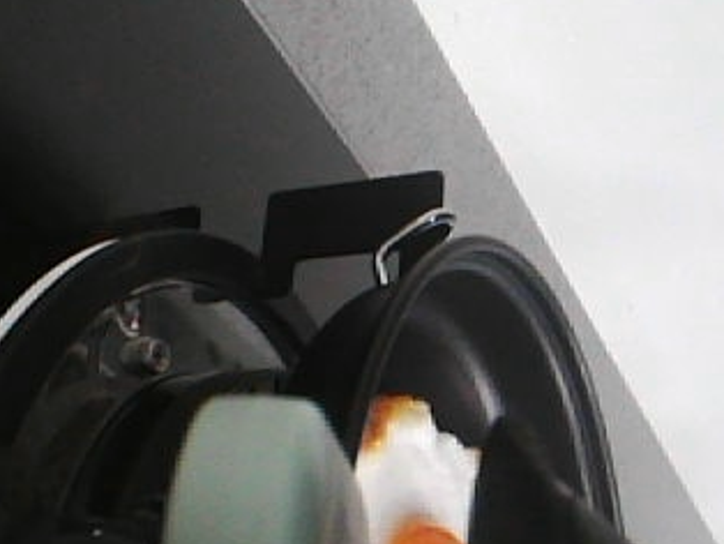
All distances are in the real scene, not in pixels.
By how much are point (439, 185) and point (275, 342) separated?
0.069 metres

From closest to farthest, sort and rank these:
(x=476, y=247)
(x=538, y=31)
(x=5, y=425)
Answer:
1. (x=5, y=425)
2. (x=476, y=247)
3. (x=538, y=31)

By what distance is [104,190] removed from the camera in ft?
0.900

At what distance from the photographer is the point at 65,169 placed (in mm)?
262

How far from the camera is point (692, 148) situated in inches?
20.52

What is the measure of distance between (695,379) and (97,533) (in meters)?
0.591

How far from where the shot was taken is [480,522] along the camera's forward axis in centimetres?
12.2

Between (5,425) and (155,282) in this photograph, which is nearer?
(5,425)

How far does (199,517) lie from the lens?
9.9 cm

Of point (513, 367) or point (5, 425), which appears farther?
point (513, 367)

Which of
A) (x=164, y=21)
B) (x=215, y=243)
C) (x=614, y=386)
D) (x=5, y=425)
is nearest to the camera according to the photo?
(x=5, y=425)

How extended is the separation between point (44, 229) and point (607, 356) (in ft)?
1.666

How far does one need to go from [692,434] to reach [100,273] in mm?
621

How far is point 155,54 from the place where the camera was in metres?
0.299

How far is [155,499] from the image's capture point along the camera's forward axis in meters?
0.223

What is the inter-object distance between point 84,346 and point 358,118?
7.60 inches

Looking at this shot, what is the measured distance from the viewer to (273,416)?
0.348ft

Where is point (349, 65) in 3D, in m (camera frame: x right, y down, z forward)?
(-0.005, -0.074, 0.406)

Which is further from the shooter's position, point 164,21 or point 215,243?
point 164,21

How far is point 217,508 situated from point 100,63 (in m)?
0.199

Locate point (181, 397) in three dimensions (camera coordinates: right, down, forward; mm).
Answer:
(-39, 27, 243)

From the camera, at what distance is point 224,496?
10.0 centimetres

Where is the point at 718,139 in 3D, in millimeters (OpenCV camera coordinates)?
(157, -58, 514)
